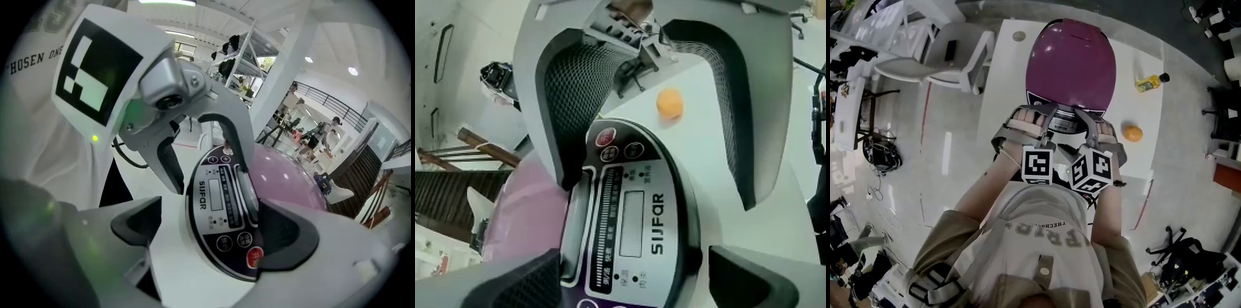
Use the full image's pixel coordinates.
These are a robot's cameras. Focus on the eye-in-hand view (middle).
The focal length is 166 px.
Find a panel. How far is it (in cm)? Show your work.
Position in the image: (630, 234)
Endpoints: (630, 256), (633, 190)
Apparent size = √((633 - 630)² + (256 - 190)²) = 66 px
Actual size ≈ 3.9 cm
Distance = focal length × actual size / apparent size = 166 × 3.9 / 66 = 9.8 cm
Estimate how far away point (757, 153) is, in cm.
7.4
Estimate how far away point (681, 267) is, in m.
0.078
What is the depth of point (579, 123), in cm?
11.6
